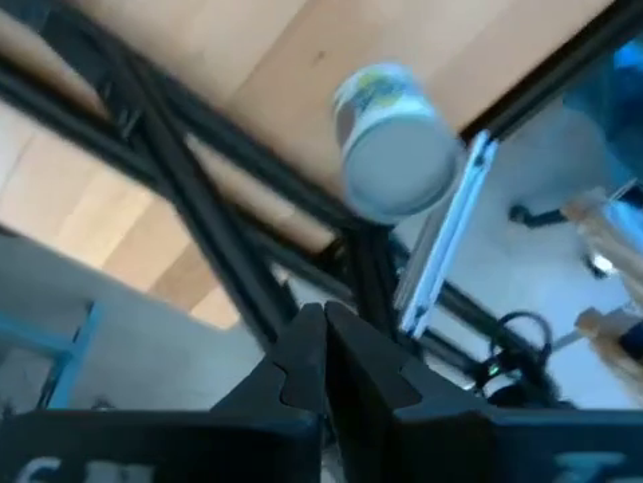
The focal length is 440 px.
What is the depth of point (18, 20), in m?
0.240
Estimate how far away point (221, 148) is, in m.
0.307
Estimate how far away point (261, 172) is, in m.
0.323
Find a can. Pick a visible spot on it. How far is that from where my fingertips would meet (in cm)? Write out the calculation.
Where the fingertips would meet: pixel (317, 322), depth ≈ 11.0 cm
Can: pixel (399, 145), depth ≈ 23.2 cm
Forward = object depth - fingertip depth = 23.2 - 11.0 = 12.2 cm
Right of the fingertips ≈ 5.5 cm
Down from the fingertips ≈ -7.3 cm
Straight-line distance = sqrt(forward^2 + right^2 + down^2) = sqrt(12.2^2 + 5.5^2 + (-7.3)^2) = 15.2 cm
